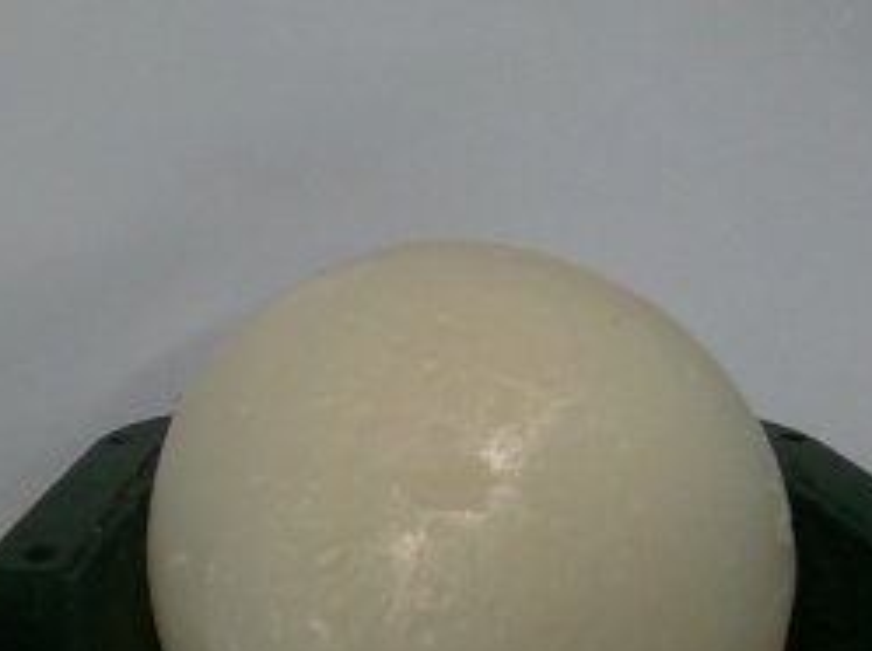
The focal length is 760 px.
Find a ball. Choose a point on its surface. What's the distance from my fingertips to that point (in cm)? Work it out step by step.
Where the fingertips would meet: pixel (432, 470), depth ≈ 11.4 cm
Ball: pixel (474, 561), depth ≈ 6.4 cm
Forward = object depth − fingertip depth = 6.4 − 11.4 = -5.0 cm
Right of the fingertips ≈ -0.1 cm
Down from the fingertips ≈ 0.4 cm
Distance = √(forward² + right² + down²) = √((-5.0)² + (-0.1)² + 0.4²) = 5.0 cm
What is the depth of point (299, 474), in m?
0.069
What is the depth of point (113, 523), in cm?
7.4
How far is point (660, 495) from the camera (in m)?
0.068
